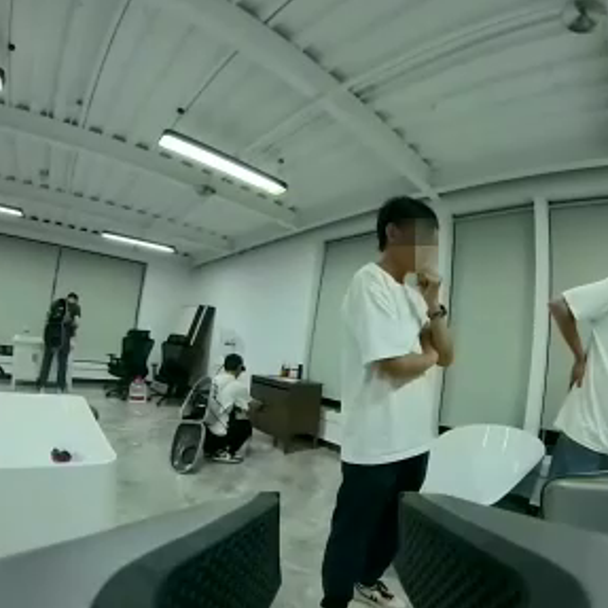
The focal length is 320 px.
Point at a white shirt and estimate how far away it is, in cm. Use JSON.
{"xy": [384, 386], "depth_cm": 94.4}
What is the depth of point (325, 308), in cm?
381.1
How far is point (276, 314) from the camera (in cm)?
429.7
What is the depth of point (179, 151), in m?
2.037
